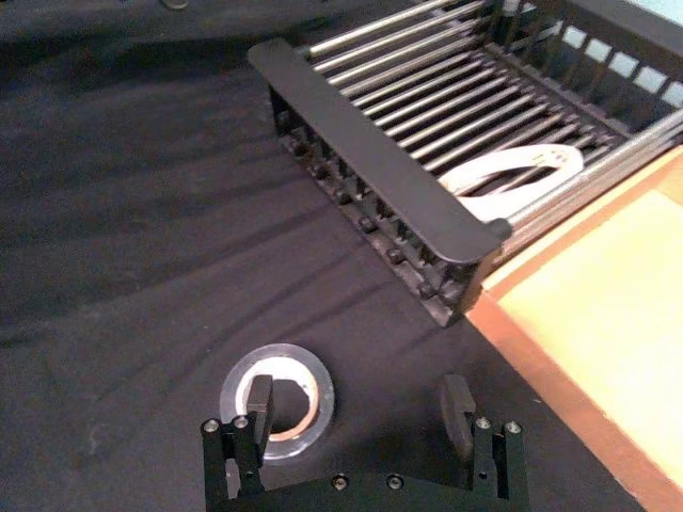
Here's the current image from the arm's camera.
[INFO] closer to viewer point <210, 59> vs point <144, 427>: point <144, 427>
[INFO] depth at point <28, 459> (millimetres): 229
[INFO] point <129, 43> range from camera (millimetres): 456
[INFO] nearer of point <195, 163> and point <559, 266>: point <559, 266>
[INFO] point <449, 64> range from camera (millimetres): 405
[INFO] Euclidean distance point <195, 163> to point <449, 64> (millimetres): 257
